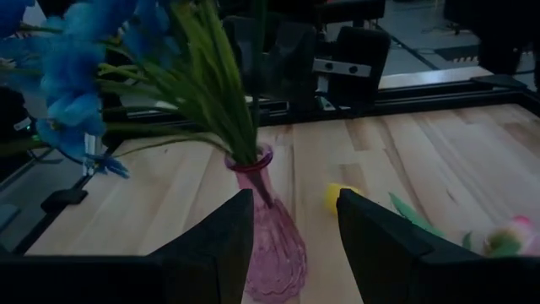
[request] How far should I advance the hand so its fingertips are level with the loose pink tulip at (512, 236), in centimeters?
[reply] 10.9
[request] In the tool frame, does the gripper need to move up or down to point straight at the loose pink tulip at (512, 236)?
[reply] down
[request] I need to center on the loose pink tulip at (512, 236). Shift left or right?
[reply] right
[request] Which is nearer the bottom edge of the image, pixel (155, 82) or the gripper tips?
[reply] the gripper tips
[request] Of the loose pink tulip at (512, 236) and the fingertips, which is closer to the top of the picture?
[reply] the fingertips
